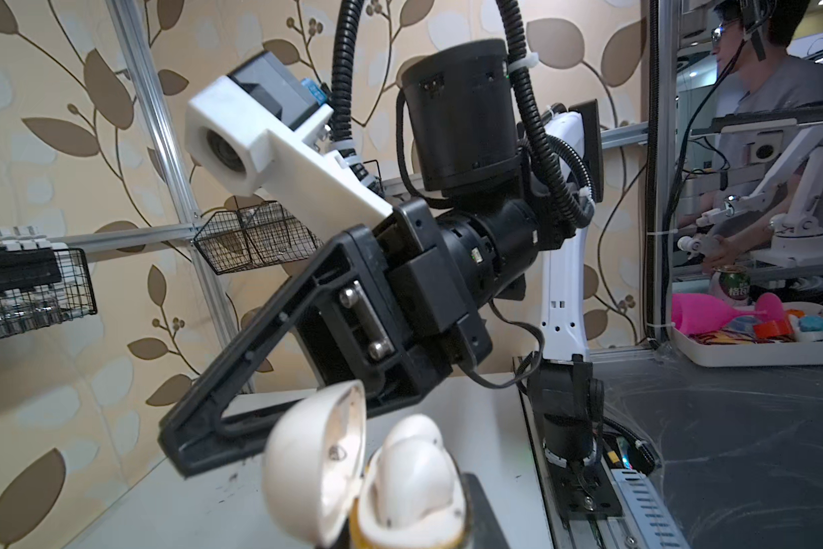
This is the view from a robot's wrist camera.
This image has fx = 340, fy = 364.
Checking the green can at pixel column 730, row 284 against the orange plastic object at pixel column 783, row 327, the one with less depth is the orange plastic object.
